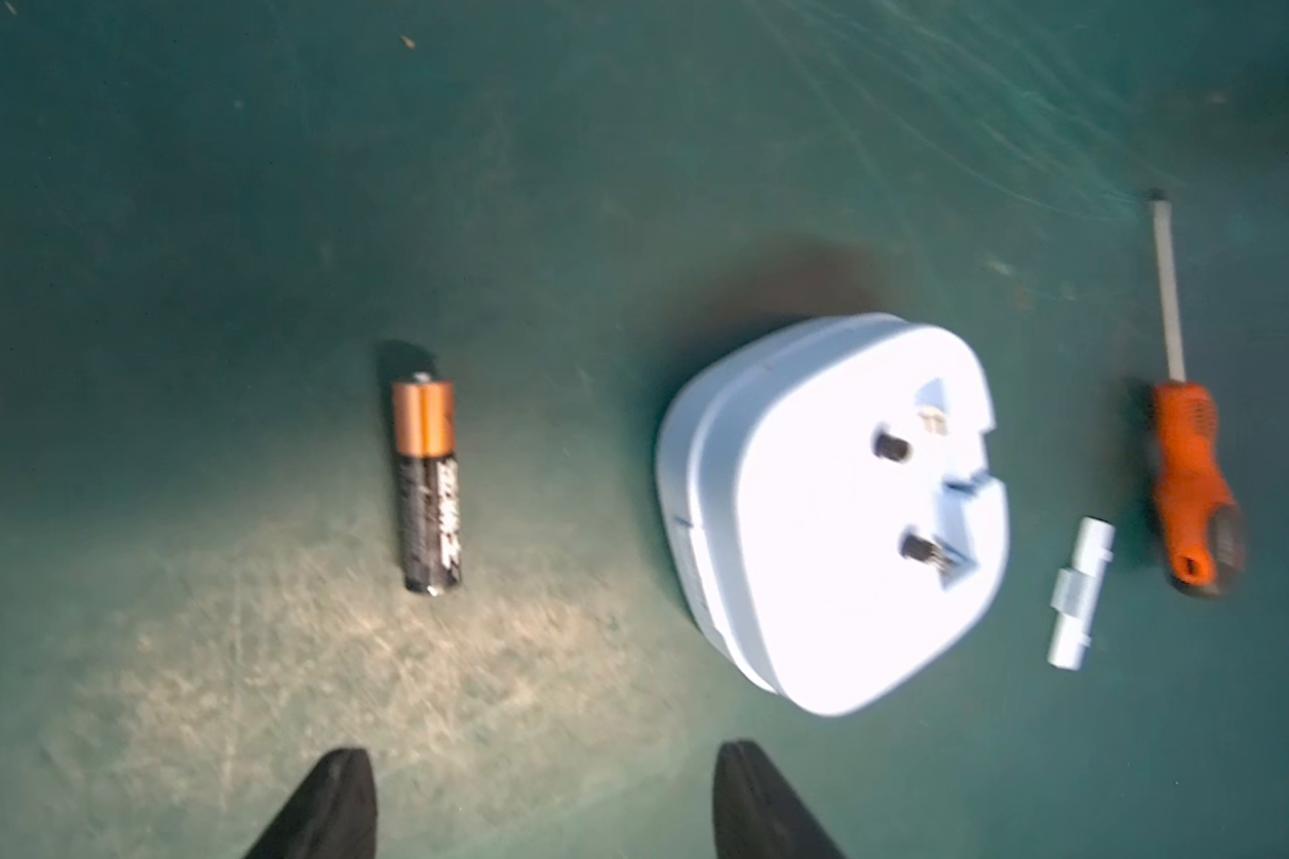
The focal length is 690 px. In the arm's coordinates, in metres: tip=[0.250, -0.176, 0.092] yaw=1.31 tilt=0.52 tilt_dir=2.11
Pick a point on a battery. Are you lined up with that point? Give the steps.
Battery: at (426, 485)
Spot straight below the gripper: (434, 552)
Offset right in the picture ≈ -0.002 m
Offset up in the picture ≈ 0.015 m
Picture right, in the arm's axes = (cos(yaw), sin(yaw)) = (cos(1.31), sin(1.31)) = (0.258, 0.966)
Picture up, in the arm's axes = (-sin(yaw), cos(yaw)) = (-0.966, 0.258)
Move = offset right · picture right + offset up · picture up = -0.002 · (0.258, 0.966) + 0.015 · (-0.966, 0.258) = (-0.015, 0.002) m
Target = tip + move = (0.250, -0.176) + (-0.015, 0.002) = (0.235, -0.174) m
Length of the move = √((-0.015)² + 0.002²) = 0.015 m
Lined up (within 0.02 m)? 0.015 < 0.02, so yes
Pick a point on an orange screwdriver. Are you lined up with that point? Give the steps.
Orange screwdriver: at (1195, 481)
Spot straight below the gripper: (434, 552)
Offset right in the picture ≈ 0.294 m
Offset up in the picture ≈ -0.012 m (measured parallel to the ground, though from here the point appears above the landing spot)
Picture right, in the arm's axes = (cos(yaw), sin(yaw)) = (cos(1.31), sin(1.31)) = (0.258, 0.966)
Picture up, in the arm's axes = (-sin(yaw), cos(yaw)) = (-0.966, 0.258)
Move = offset right · picture right + offset up · picture up = 0.294 · (0.258, 0.966) + (-0.012) · (-0.966, 0.258) = (0.087, 0.281) m
Target = tip + move = (0.250, -0.176) + (0.087, 0.281) = (0.337, 0.105) m
Length of the move = √(0.087² + 0.281²) = 0.294 m
Lined up (within 0.02 m)? 0.294 ≥ 0.02, so no
